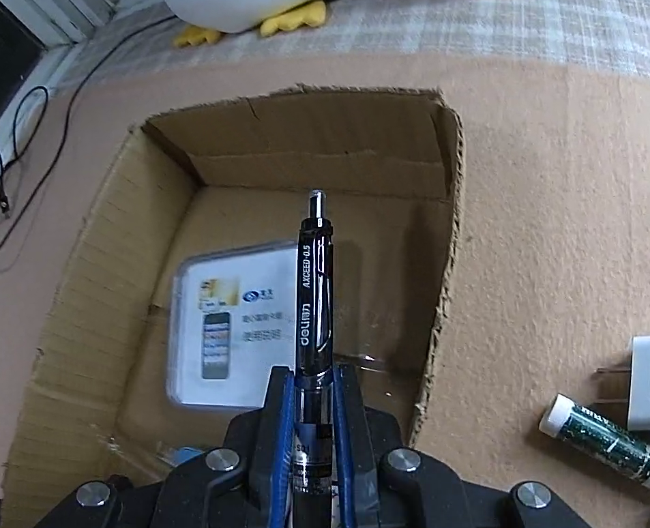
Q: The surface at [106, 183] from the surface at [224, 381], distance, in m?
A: approximately 0.117 m
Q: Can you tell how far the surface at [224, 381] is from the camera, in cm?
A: approximately 16.4 cm
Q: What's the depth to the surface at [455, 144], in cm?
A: approximately 13.2 cm
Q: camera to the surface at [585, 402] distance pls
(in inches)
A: approximately 5.5 in
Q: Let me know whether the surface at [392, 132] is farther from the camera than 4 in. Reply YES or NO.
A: YES
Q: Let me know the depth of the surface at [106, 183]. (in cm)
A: approximately 19.2 cm
